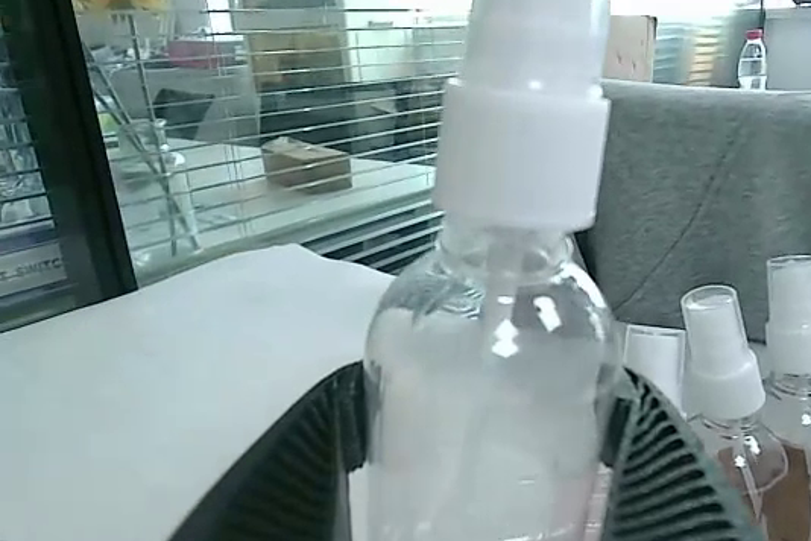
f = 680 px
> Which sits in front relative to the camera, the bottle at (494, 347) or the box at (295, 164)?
bottle
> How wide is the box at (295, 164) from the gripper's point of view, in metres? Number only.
0.063
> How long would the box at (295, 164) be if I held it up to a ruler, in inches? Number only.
5.0
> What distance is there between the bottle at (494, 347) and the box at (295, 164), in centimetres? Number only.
85.6
